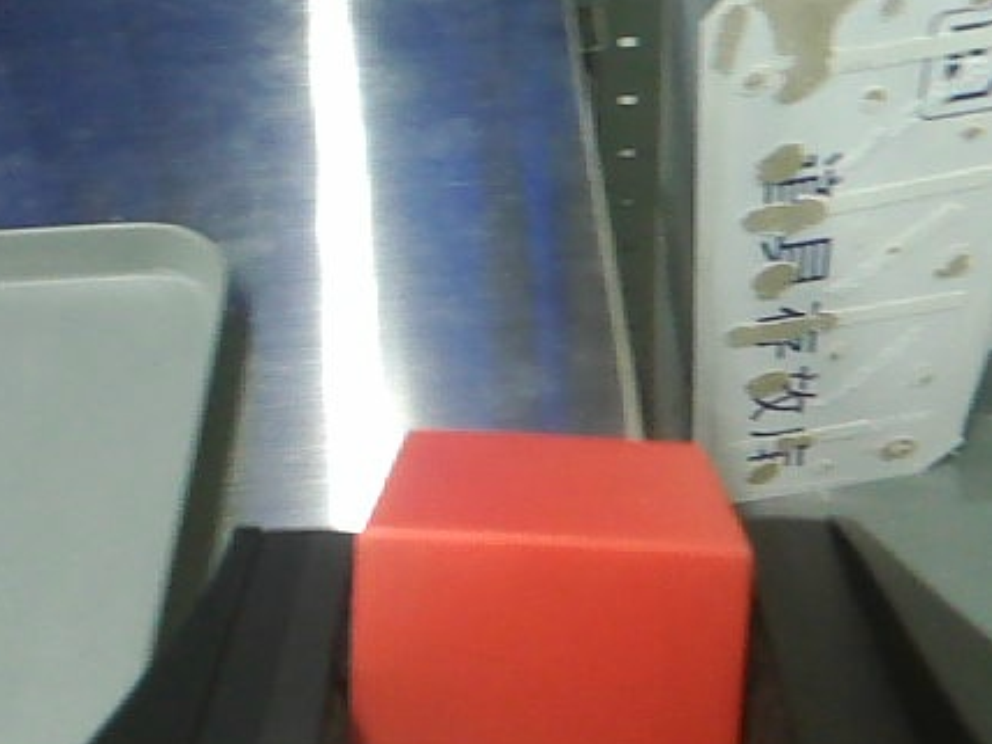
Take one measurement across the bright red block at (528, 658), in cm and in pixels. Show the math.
True span: about 3.3 cm
Edges: (348, 658), (747, 658)
Span in pixels = 747 - 348 = 399 px
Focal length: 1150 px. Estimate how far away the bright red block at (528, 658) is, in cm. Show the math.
Depth = focal length * true span / span in pixels = 1150 * 3.3 / 399 = 9.5 cm
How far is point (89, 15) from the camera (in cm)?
52.1
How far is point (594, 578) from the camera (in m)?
0.092
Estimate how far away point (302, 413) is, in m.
0.352
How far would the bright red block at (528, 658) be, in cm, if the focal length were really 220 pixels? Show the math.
Depth = focal length * true span / span in pixels = 220 * 3.3 / 399 = 1.8 cm
